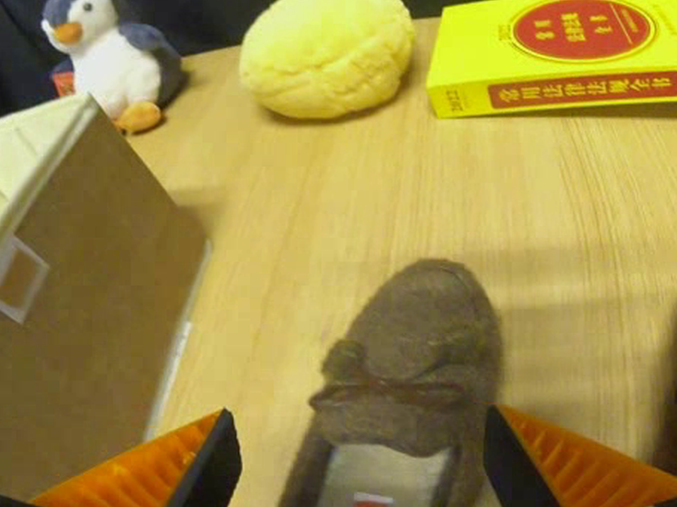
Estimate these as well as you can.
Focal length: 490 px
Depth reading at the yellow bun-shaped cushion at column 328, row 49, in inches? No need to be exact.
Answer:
14
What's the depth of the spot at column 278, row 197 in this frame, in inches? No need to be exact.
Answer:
16
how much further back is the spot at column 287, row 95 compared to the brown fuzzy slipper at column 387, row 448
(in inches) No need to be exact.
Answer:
9
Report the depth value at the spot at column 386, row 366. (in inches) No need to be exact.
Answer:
8
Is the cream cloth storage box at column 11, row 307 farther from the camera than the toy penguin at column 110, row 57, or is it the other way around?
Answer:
toy penguin
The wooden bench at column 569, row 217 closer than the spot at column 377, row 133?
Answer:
Yep.
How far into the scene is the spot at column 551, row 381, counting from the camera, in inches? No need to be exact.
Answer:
10
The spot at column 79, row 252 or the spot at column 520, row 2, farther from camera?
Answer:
spot at column 520, row 2
